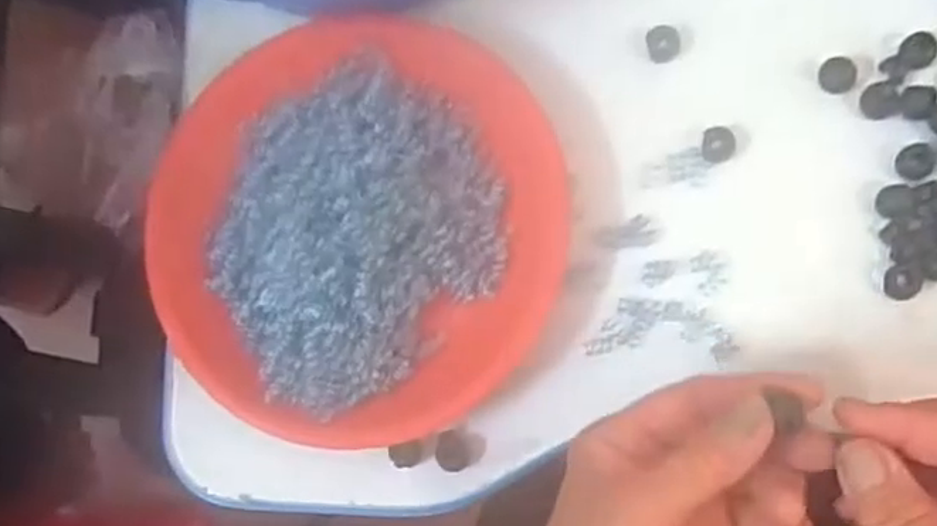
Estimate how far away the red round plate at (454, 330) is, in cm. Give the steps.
Edge pixels: (355, 15), (355, 449)
Actual size ~ 20.0 cm
Size in pixels = 449 - 15 = 434 px
Focal length ~ 900 px
Distance = focal length * actual size / size in pixels = 900 * 20.0 / 434 = 41.5 cm
